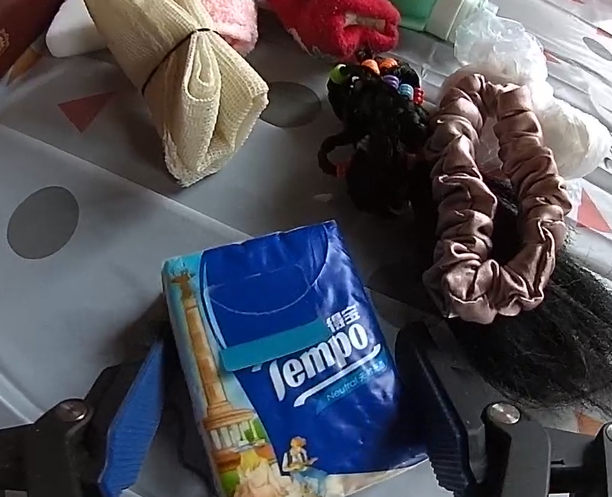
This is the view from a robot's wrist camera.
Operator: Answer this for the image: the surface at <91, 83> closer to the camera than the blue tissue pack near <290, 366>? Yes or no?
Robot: No.
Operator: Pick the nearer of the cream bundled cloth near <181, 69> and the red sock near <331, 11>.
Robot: The cream bundled cloth.
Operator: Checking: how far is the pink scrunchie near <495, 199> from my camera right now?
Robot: 4.3 inches.
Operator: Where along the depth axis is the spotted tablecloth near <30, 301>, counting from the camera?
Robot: 4.8 inches.
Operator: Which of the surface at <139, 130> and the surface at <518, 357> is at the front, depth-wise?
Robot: The surface at <518, 357>.
